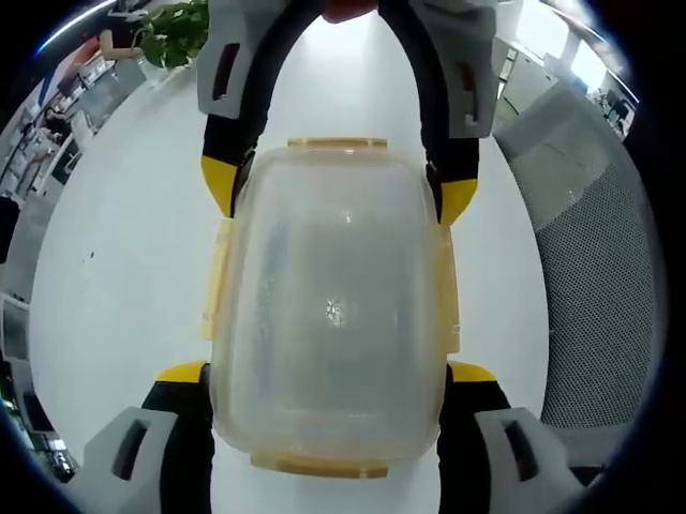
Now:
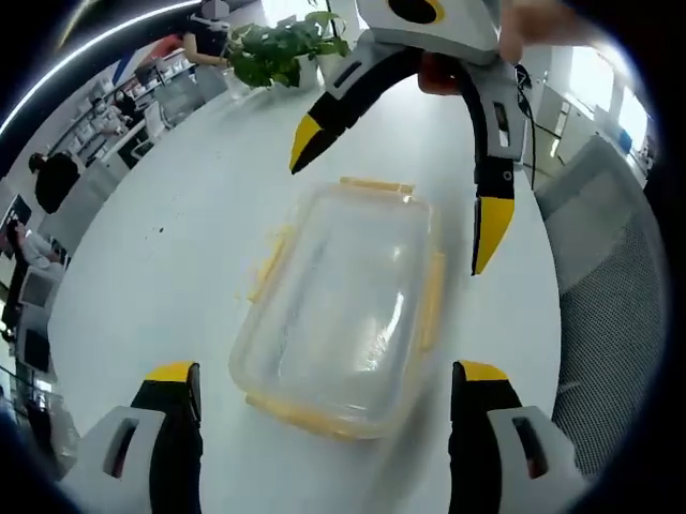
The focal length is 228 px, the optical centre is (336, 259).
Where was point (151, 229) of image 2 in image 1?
[88, 253]
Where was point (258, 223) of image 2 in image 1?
[185, 218]
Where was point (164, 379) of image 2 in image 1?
on the gripper
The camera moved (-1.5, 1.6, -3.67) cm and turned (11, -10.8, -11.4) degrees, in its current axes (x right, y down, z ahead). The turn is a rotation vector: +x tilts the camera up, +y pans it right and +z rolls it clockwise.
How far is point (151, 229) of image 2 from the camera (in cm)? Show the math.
Same point in image 1: (88, 253)
Lens distortion: too large to triangulate
Depth by eye ~ 31.7 cm
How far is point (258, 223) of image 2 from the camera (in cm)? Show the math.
Same point in image 1: (185, 218)
Lens distortion: too large to triangulate
Depth by eye ~ 27.2 cm
